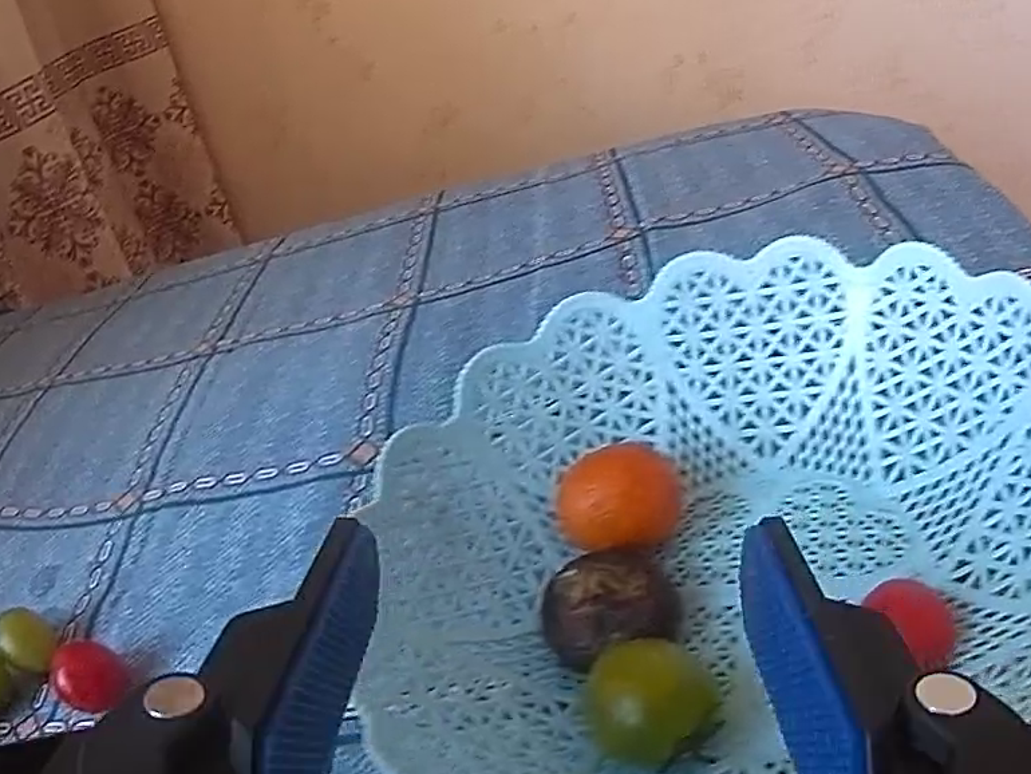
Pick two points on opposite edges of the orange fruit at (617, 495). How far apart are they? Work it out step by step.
True size ≈ 3.8 cm
Edge pixels: (555, 500), (682, 491)
Apparent size = √((682 - 555)² + (500 - 491)²) = 127 px
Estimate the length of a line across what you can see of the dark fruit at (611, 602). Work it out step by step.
True size ≈ 3.8 cm
Edge pixels: (541, 629), (669, 581)
Apparent size = √((669 - 541)² + (629 - 581)²) = 137 px
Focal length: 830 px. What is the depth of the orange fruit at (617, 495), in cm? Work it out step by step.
Depth = focal length × true size / apparent size = 830 × 3.8 / 127 = 24.8 cm
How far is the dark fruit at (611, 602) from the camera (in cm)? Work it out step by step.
Depth = focal length × true size / apparent size = 830 × 3.8 / 137 = 23.0 cm
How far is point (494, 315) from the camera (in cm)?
40.8
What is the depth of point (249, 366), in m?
0.43
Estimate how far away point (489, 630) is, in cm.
23.0
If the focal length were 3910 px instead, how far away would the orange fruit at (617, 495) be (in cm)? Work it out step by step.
Depth = focal length × true size / apparent size = 3910 × 3.8 / 127 = 117.0 cm
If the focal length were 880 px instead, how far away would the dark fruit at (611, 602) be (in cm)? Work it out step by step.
Depth = focal length × true size / apparent size = 880 × 3.8 / 137 = 24.4 cm
